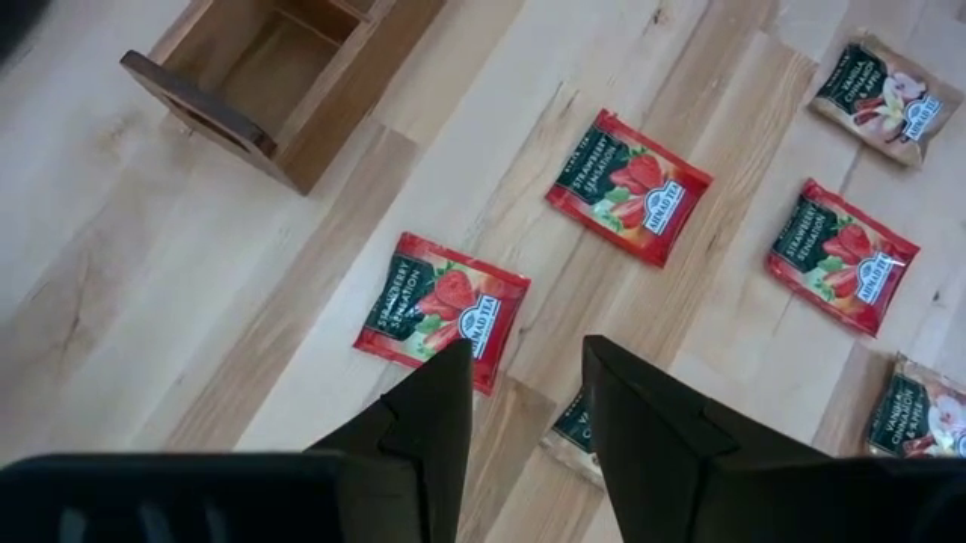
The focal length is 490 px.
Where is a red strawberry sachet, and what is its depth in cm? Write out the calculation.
Position in the image: (450, 299)
Endpoints: (384, 291), (508, 334)
Span in pixels = sqrt((508 - 384)**2 + (334 - 291)**2) = 131 px
Actual span ~ 6.9 cm
Depth = focal length * actual span / span in pixels = 490 * 6.9 / 131 = 25.8 cm
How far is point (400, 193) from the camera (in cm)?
26.8
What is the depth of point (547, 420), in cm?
25.4
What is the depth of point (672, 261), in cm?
27.3
